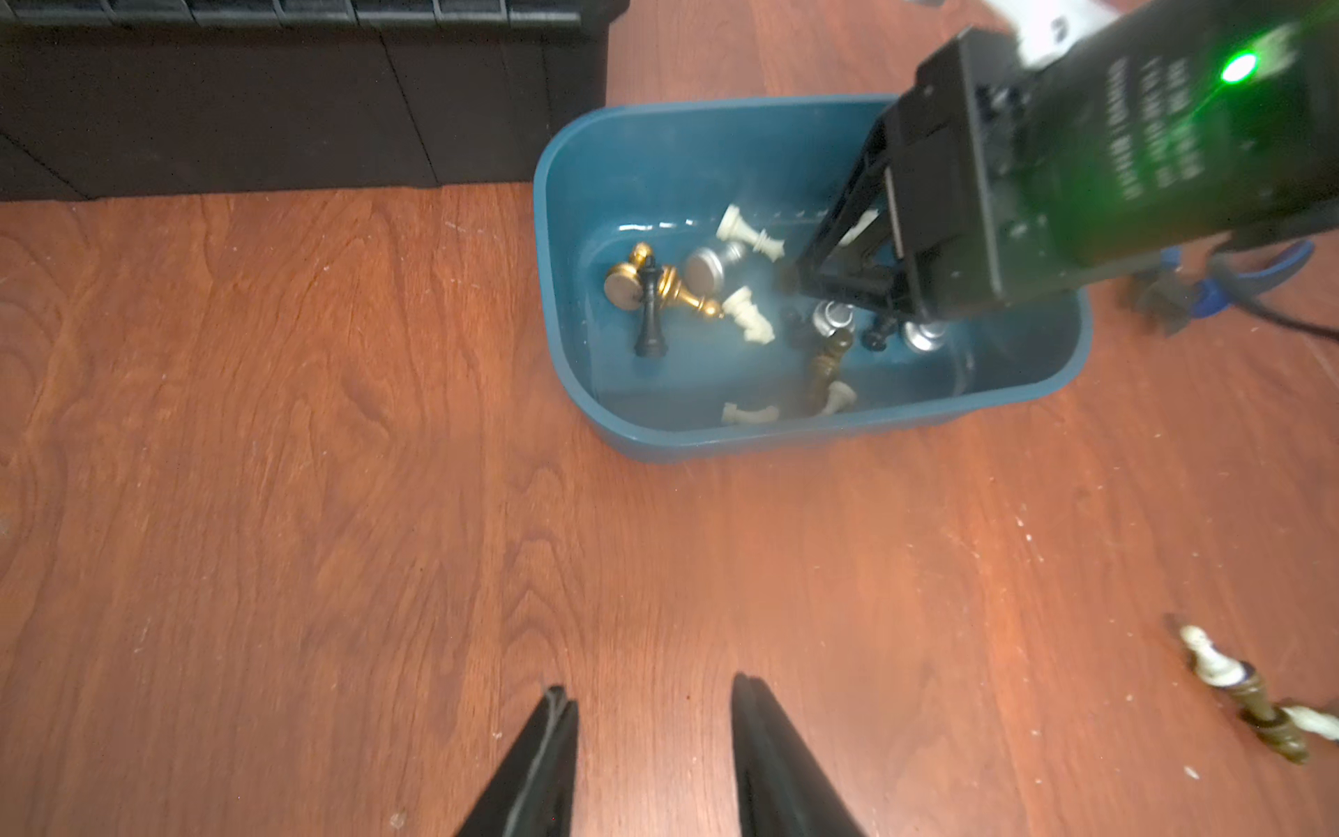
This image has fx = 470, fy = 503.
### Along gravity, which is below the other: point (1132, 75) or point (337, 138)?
point (337, 138)

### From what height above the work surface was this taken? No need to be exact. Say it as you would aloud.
twenty-three centimetres

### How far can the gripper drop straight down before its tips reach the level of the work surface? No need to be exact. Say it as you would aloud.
thirteen centimetres

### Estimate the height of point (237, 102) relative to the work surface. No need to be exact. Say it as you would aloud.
six centimetres

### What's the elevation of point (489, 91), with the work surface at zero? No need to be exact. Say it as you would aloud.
six centimetres

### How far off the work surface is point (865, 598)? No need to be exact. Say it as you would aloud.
zero centimetres

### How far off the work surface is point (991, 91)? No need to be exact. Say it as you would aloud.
thirteen centimetres

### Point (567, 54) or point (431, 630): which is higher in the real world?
point (567, 54)

